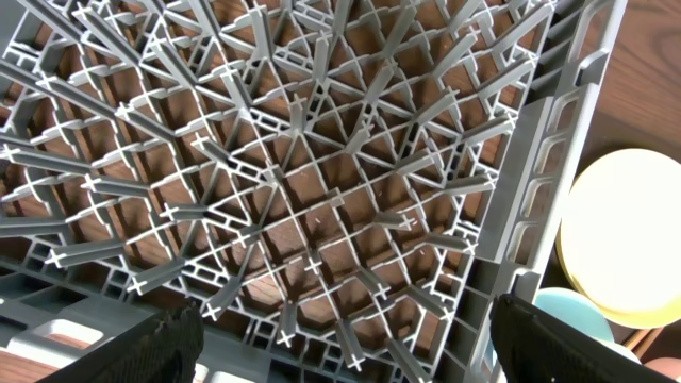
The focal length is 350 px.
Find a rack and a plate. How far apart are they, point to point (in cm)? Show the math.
Rack: pixel (319, 192), depth ≈ 33.9 cm
Plate: pixel (629, 234), depth ≈ 38.0 cm
Offset across the image ≈ 34.4 cm
Depth offset = 38.0 − 33.9 = 4.1 cm
Distance = √(offset across the image² + depth offset²) = √(34.4² + 4.1²) = 34.6 cm
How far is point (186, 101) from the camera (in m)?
0.33
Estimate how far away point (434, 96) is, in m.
0.35
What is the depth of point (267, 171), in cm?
28.1
